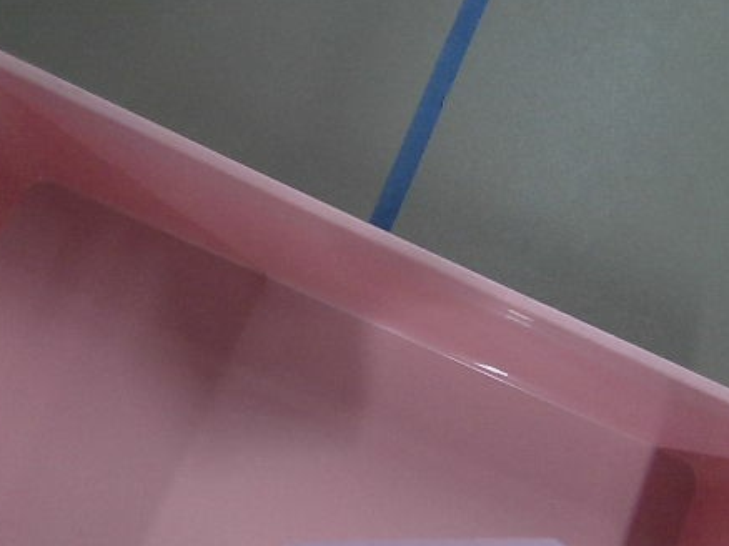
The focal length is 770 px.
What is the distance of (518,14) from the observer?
0.347 metres

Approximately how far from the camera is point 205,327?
302 mm

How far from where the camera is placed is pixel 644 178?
0.347m

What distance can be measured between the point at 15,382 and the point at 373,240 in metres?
0.158

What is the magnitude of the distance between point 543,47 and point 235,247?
0.548 feet

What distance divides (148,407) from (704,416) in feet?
0.655

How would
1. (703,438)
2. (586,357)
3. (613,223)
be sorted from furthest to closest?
(613,223), (703,438), (586,357)

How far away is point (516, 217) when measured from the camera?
0.334 metres

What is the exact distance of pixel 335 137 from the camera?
0.325 metres

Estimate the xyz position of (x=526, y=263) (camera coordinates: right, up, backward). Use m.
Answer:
(0.070, 0.004, -0.332)

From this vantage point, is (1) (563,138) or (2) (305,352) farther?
(1) (563,138)

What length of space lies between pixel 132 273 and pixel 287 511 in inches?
4.33

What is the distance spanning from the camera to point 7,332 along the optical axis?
11.43 inches

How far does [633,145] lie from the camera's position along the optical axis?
1.141 ft

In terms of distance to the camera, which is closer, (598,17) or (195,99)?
(195,99)

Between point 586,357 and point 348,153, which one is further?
point 348,153

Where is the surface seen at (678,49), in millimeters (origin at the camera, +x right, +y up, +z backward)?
(146, 104, -358)

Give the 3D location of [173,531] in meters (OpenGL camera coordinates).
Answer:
(-0.072, -0.097, -0.290)

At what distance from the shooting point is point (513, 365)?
0.297m

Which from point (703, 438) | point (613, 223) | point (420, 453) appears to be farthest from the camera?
point (613, 223)

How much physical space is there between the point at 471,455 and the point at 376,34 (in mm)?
182

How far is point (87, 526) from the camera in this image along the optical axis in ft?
0.936

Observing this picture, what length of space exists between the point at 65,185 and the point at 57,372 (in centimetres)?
7.1
